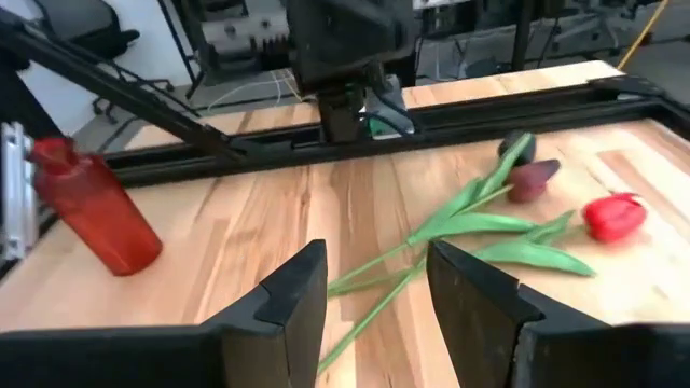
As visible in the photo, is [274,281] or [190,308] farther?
[190,308]

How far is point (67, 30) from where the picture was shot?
2505 mm

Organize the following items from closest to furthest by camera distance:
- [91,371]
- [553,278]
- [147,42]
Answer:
[91,371] → [553,278] → [147,42]

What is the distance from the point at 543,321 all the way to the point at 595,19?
11.042 feet

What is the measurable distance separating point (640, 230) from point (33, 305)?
546 mm

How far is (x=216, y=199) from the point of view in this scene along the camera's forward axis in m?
0.412

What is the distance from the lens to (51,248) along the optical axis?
1.267 ft

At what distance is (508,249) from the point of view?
28.5cm

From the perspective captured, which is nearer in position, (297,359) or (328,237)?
(297,359)

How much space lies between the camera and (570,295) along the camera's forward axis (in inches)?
10.01

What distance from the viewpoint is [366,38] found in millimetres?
174

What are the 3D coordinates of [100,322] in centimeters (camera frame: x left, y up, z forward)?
(21.7, -11.0, 29.8)

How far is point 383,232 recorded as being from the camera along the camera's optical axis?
332mm

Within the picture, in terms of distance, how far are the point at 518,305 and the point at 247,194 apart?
37.8cm

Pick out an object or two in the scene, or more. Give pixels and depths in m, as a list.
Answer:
- red vase (93, 205): 0.291 m
- bright red tulip (615, 216): 0.275 m
- maroon tulip (535, 177): 0.318 m

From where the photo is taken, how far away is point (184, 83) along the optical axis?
9.971 feet

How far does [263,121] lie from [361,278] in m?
0.350

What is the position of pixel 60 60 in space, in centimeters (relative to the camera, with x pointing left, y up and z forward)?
(29.6, 13.6, 35.2)
